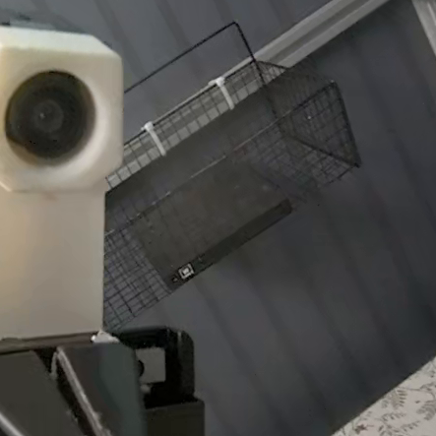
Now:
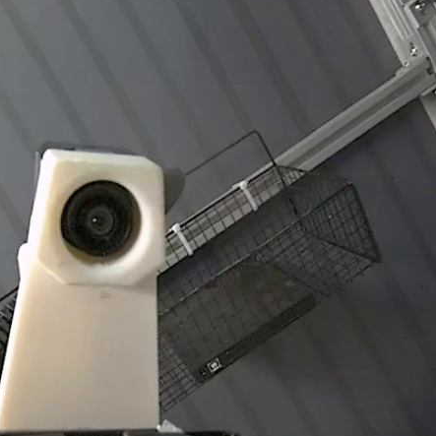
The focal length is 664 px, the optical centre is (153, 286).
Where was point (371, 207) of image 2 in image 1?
[353, 108]
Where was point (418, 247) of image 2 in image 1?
[397, 151]
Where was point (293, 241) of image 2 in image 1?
[271, 143]
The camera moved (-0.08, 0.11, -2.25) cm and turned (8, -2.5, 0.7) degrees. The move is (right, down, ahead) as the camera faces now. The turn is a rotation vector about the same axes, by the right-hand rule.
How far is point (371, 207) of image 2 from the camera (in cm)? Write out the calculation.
Same point in image 1: (353, 108)
Lens distortion: small, but non-square pixels can throw off triangulation
Depth ≈ 80.9 cm
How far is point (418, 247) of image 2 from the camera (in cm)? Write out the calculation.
Same point in image 1: (397, 151)
Lens distortion: small, but non-square pixels can throw off triangulation
Depth ≈ 82.2 cm
